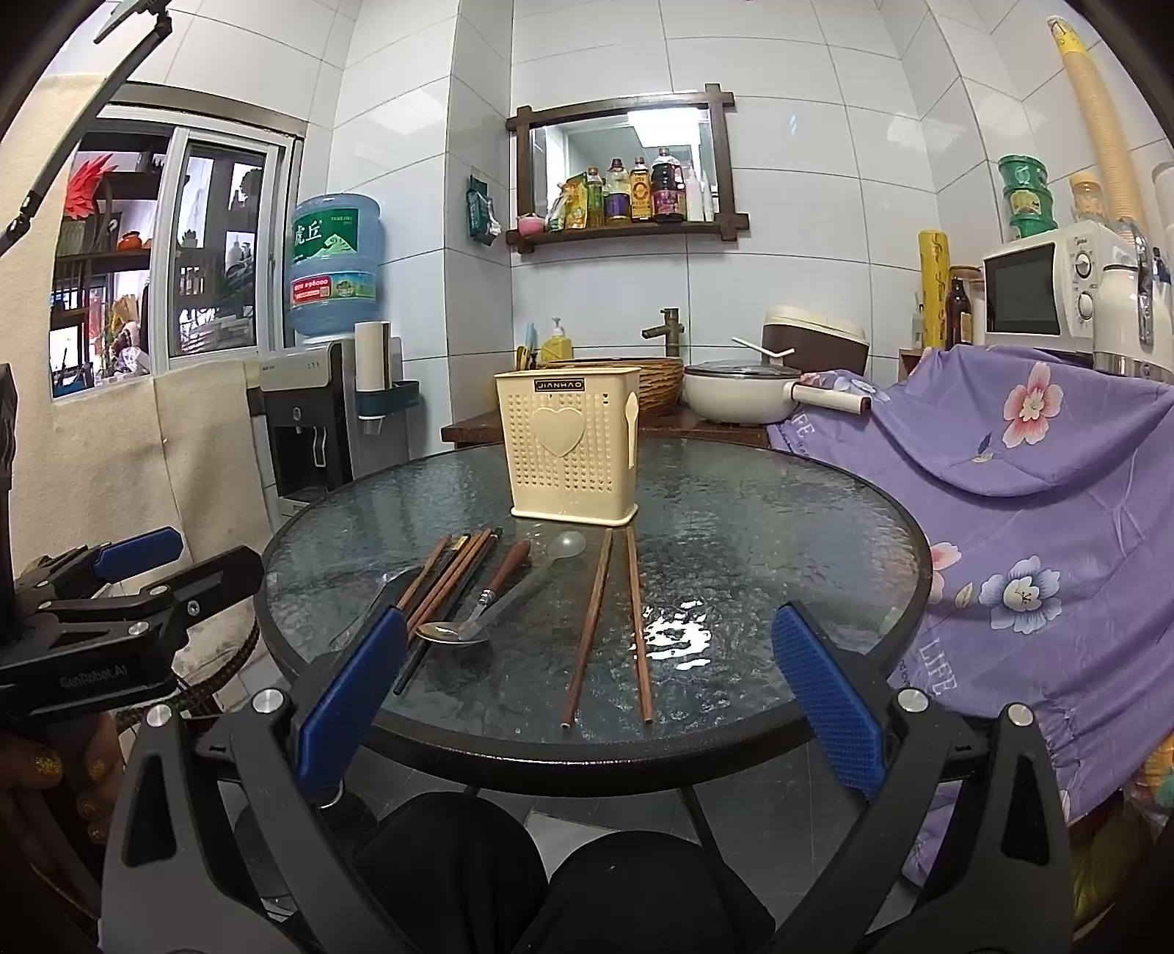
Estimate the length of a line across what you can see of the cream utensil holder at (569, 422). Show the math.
Physical span ≈ 13.8 cm
Edges: (505, 446), (635, 446)
Span in the image = 635 - 505 = 130 px
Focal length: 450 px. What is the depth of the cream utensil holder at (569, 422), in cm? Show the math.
Depth = focal length * physical span / span in the image = 450 * 13.8 / 130 = 47.8 cm
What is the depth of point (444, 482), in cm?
65.0
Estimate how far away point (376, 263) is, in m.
1.06
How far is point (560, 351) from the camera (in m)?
1.40
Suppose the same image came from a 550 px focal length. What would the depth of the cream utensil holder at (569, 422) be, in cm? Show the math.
Depth = focal length * physical span / span in the image = 550 * 13.8 / 130 = 58.4 cm
